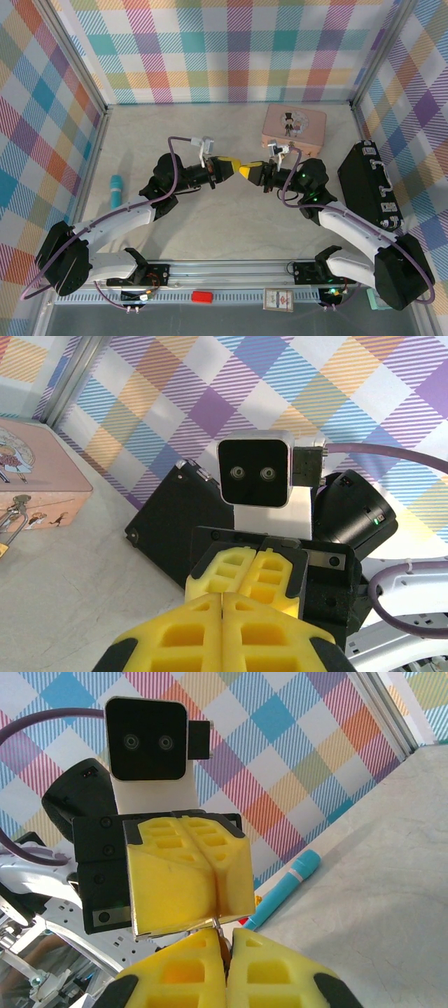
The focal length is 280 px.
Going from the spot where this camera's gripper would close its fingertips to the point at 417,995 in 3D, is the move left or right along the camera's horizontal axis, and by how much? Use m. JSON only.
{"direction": "right", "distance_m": 0.213}

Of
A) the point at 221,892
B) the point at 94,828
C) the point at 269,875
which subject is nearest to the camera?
the point at 221,892

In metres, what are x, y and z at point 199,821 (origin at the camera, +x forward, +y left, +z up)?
(0.135, 0.010, 0.010)

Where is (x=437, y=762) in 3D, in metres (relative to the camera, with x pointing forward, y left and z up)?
(0.590, -0.470, 0.170)

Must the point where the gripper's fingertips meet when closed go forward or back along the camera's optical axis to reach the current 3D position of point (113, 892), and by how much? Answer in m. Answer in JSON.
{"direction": "forward", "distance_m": 0.059}

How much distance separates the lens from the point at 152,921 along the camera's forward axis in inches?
3.78

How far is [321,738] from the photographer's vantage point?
72.8 cm

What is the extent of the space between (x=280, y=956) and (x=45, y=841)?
0.78 meters

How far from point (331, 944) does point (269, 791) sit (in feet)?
1.42

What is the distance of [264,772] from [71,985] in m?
1.12

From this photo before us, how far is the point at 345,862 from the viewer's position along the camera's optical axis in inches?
21.80

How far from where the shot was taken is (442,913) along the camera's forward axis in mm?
345

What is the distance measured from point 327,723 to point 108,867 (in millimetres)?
743

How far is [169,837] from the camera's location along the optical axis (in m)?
0.11

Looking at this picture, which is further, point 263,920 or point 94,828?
point 263,920

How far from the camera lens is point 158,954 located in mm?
73

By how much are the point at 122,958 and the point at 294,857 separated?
0.48 metres

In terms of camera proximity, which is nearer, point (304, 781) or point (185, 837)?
point (185, 837)

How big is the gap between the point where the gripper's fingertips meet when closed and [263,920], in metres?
0.51

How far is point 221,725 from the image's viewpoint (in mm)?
687

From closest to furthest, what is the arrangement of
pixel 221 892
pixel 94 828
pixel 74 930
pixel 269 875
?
pixel 221 892 → pixel 94 828 → pixel 74 930 → pixel 269 875

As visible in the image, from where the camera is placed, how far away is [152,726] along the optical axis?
0.14 metres

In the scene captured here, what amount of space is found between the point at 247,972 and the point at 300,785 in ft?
2.42

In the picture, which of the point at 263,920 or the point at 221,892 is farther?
the point at 263,920

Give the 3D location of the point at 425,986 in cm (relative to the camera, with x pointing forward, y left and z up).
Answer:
(29.9, -22.4, -15.9)

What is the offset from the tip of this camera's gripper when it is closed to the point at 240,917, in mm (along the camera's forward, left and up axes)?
(5, -5, 8)

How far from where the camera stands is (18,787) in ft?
2.17
